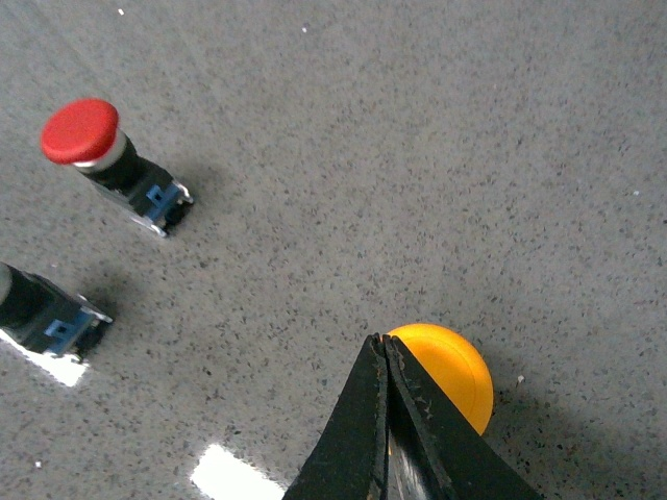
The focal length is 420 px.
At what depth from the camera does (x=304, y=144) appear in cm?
27.0

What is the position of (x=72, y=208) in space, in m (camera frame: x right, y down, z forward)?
(-0.173, -0.031, 0.273)

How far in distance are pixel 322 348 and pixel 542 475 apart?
0.11 meters

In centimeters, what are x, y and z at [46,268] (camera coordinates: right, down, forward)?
(-17.7, 0.8, 25.3)

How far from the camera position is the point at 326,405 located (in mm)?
197

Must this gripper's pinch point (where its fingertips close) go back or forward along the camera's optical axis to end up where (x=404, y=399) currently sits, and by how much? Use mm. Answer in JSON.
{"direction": "back", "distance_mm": 26}

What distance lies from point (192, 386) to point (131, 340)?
4.6 centimetres

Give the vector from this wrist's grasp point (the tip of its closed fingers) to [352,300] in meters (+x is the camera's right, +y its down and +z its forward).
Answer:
(0.002, 0.001, 0.117)

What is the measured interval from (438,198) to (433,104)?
72 mm

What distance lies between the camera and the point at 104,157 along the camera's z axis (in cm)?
19.4

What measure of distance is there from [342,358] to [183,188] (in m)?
0.14

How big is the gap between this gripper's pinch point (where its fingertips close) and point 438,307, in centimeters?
11.7

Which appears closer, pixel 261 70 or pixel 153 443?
pixel 153 443

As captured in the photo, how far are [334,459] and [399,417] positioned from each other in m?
0.02

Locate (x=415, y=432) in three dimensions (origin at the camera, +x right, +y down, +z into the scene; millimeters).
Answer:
(13, 29, 68)

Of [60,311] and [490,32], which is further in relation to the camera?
[490,32]

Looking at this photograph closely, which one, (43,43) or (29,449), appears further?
(43,43)

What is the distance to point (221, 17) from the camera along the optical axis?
347mm

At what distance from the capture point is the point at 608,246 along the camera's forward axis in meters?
0.21

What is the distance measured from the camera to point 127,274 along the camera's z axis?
0.799 ft

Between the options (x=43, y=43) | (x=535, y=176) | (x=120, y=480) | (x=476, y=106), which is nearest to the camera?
(x=120, y=480)

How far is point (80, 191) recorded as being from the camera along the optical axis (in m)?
0.28

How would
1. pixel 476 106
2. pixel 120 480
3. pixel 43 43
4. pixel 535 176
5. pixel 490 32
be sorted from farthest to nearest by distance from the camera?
1. pixel 43 43
2. pixel 490 32
3. pixel 476 106
4. pixel 535 176
5. pixel 120 480

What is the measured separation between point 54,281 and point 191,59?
197mm

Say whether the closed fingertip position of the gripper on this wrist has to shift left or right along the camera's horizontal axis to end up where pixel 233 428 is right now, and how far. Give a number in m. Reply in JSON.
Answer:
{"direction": "left", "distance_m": 0.056}

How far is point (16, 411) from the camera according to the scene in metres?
0.21

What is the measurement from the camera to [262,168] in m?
0.27
